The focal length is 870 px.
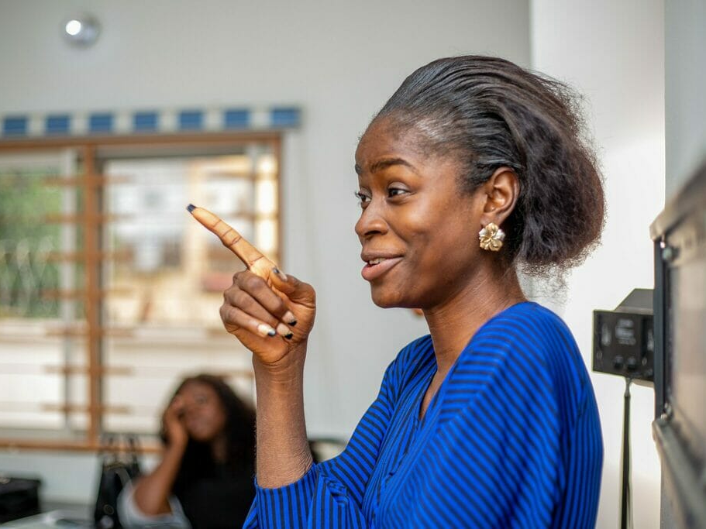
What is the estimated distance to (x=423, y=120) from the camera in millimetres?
876

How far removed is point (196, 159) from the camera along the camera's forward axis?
4191mm

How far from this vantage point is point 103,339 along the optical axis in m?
4.26

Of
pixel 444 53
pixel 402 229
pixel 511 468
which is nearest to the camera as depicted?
pixel 511 468

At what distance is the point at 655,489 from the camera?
5.98ft

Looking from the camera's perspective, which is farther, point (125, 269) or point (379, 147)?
point (125, 269)

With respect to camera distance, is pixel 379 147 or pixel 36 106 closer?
pixel 379 147

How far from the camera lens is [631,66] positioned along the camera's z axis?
2011 millimetres

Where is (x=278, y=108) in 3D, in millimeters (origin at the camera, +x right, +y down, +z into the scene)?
(-341, -713, 3995)

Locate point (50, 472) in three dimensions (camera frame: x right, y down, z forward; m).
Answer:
(-1.47, 1.01, 4.24)

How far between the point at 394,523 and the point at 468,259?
27cm

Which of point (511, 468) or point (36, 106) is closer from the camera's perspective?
point (511, 468)

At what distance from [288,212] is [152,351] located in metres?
0.95

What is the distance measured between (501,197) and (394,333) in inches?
122

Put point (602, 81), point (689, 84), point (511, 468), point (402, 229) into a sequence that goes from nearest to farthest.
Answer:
point (511, 468) < point (402, 229) < point (689, 84) < point (602, 81)

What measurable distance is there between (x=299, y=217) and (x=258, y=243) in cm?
24

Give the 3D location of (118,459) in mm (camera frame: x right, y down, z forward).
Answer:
(-997, 829, 3694)

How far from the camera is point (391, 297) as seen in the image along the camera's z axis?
895 millimetres

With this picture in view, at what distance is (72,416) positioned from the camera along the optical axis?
4.25 m

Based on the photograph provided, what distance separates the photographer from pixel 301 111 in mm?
4025

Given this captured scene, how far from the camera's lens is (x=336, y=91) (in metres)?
4.00

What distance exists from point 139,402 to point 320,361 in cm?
92

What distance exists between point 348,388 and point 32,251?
1.72 meters
